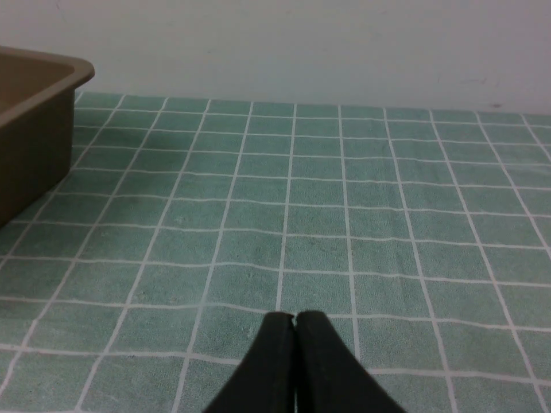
Kindly provide the distance between the point at (535, 30) and the point at (217, 67). (Unit: centimetres)
32.5 cm.
What is the distance between the camera and the point at (217, 67) (centimetres)?
56.7 cm.
What's the depth of the point at (535, 30) in this frame (centimetres)?
52.2 cm.
